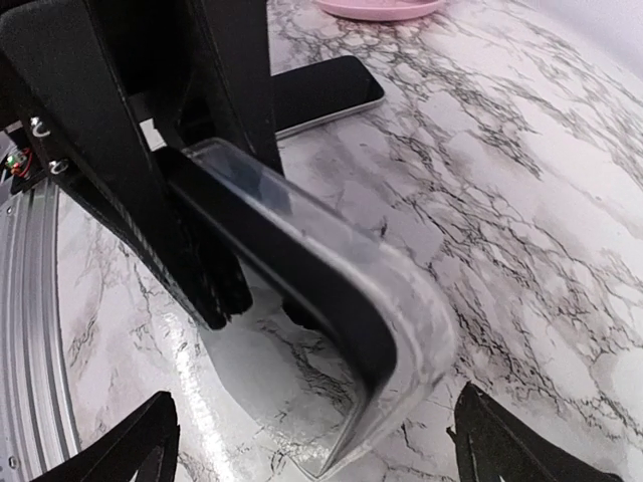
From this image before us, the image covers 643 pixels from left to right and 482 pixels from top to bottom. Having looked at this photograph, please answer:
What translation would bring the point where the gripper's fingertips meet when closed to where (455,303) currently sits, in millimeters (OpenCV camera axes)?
(83, -14, 97)

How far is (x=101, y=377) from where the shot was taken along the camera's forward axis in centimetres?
19.0

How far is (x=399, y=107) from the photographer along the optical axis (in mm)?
282

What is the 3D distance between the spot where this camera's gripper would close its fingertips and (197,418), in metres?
0.116

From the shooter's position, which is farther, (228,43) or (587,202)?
(587,202)

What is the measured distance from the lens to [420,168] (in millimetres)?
244

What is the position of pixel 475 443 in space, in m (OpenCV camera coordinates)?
(0.044, 0.055, 0.075)

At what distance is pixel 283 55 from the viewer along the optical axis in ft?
1.158

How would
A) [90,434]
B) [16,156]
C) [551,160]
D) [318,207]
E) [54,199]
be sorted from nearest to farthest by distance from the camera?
1. [318,207]
2. [90,434]
3. [551,160]
4. [54,199]
5. [16,156]

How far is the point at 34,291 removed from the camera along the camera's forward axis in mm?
235

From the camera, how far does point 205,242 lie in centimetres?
6.8

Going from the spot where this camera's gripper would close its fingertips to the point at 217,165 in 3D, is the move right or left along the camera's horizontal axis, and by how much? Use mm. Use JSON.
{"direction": "left", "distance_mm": 20}

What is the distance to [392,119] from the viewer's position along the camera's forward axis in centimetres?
27.5

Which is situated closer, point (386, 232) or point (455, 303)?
point (455, 303)

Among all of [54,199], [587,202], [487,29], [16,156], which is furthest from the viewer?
[487,29]

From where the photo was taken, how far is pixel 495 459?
60 mm

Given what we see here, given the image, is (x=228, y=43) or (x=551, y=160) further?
(x=551, y=160)

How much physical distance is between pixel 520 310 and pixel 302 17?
1.429 ft

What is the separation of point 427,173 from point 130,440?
237mm

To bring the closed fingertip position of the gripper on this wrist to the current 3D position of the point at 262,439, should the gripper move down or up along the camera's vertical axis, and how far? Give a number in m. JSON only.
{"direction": "down", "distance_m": 0.056}

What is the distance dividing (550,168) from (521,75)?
138 mm

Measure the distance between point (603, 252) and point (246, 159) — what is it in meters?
0.254

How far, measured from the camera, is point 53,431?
0.173 m

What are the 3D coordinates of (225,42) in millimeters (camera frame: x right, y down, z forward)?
(-19, -42, 65)

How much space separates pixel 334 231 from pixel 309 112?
24.3cm

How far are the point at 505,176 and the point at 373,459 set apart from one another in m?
0.213

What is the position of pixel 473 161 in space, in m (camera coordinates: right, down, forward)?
(0.123, -0.060, 0.242)
